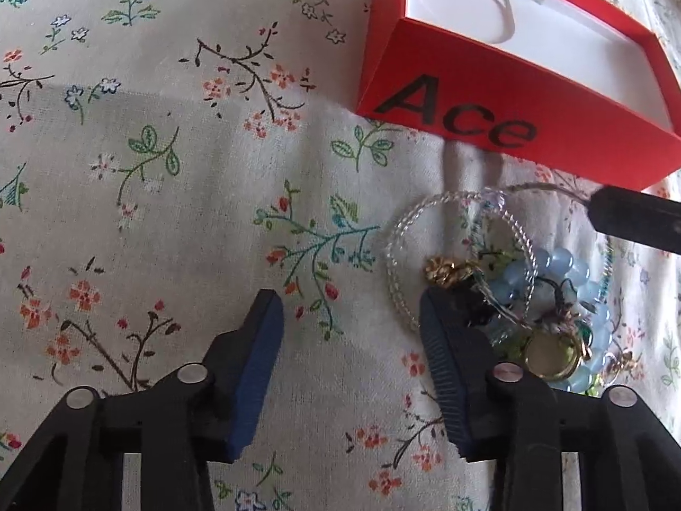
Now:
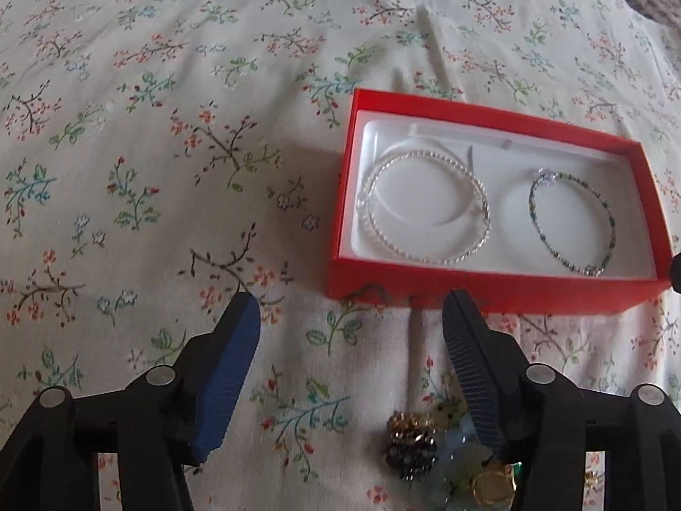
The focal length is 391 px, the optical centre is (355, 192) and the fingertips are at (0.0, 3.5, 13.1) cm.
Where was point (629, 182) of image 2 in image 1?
[644, 64]
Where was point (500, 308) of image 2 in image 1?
[534, 157]
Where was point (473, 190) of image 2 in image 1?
[513, 26]
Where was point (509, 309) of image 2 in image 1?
[542, 160]
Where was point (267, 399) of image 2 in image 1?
[277, 223]
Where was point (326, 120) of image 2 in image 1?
out of view
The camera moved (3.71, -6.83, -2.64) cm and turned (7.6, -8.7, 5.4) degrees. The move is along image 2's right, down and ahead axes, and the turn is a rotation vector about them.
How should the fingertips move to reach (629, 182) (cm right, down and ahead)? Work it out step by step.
In image 1: (644, 64)
Lens distortion: too large to triangulate
Depth by eye ≈ 19.5 cm
Right of the camera ≈ 16.7 cm
Down from the camera ≈ -0.6 cm
From the fingertips = (right, down, depth) − fingertips = (16.7, -0.6, 19.5) − (0.0, 3.5, 13.1) = (16.7, -4.1, 6.4) cm
Between the fingers? no
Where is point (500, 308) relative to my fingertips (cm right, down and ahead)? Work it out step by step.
In image 1: (534, 157)
Lens distortion: too large to triangulate
Depth by eye ≈ 18.7 cm
Right of the camera ≈ 7.6 cm
Down from the camera ≈ 6.1 cm
From the fingertips = (right, down, depth) − fingertips = (7.6, 6.1, 18.7) − (0.0, 3.5, 13.1) = (7.6, 2.6, 5.6) cm
Between the fingers? no
